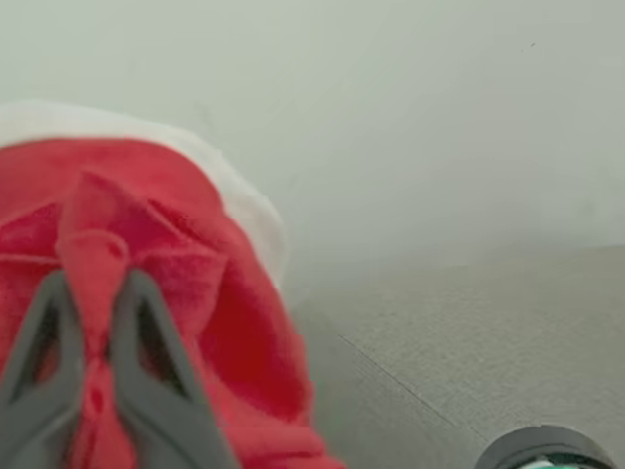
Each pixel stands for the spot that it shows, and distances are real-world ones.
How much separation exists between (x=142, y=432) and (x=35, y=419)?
1.2cm

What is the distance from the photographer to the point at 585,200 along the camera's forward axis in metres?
1.438

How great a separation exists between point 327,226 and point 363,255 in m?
0.106

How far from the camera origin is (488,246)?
4.250 ft

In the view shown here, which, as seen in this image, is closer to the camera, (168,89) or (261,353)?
(261,353)

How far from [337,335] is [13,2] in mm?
428

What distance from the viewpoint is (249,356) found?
0.394 feet

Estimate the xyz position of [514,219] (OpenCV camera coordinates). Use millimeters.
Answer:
(318, -24, 1315)

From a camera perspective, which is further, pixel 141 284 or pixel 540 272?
pixel 540 272

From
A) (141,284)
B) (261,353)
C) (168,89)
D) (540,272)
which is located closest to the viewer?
(141,284)

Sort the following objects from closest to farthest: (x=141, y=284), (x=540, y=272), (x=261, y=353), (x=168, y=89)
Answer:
1. (x=141, y=284)
2. (x=261, y=353)
3. (x=168, y=89)
4. (x=540, y=272)

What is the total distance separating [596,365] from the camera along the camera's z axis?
0.694m

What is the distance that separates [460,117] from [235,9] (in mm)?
438

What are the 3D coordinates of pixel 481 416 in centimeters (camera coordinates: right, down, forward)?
(12.5, 14.2, 60.9)

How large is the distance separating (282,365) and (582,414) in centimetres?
55.6

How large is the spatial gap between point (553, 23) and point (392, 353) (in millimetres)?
668

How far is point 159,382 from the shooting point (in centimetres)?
8.5

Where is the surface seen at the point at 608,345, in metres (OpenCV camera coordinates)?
(0.254, 0.100, 0.731)

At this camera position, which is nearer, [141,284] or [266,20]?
[141,284]

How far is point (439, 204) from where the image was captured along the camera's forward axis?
116.5cm

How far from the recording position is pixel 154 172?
0.360 feet

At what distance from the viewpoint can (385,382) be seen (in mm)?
639

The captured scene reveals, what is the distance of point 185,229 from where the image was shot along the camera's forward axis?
0.108 meters
